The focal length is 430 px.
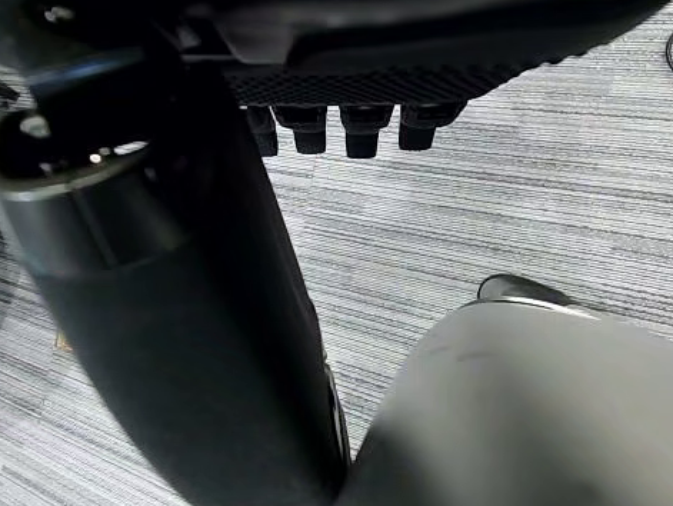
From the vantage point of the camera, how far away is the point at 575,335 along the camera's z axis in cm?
10.4

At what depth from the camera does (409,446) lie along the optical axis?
99 mm

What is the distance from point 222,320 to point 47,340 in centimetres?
103.9

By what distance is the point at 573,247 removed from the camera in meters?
0.578

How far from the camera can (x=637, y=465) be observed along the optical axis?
76 mm

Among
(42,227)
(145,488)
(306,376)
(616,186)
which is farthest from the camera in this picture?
(145,488)

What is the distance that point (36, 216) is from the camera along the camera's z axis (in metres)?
0.054

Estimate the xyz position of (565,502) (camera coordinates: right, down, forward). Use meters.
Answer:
(0.036, 0.040, 0.070)

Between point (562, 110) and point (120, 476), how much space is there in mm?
974

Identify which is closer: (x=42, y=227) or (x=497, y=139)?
(x=42, y=227)

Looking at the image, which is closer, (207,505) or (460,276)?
(207,505)

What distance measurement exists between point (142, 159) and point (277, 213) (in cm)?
2.5

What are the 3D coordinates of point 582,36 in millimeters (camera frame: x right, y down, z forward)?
(36, -32, 62)

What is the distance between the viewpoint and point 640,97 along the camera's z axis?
0.556 m

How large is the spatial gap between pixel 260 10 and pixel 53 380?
3.470 ft

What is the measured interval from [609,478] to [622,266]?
1.916 feet

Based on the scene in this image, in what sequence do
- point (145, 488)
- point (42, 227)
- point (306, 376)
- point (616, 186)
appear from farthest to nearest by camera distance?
point (145, 488), point (616, 186), point (306, 376), point (42, 227)

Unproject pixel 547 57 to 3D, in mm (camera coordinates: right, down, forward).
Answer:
(33, -31, 67)

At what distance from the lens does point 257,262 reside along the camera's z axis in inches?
2.69

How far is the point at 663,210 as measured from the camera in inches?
21.44

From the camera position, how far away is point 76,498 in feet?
2.813

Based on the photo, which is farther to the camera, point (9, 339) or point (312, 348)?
point (9, 339)

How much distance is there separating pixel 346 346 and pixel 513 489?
0.624 m
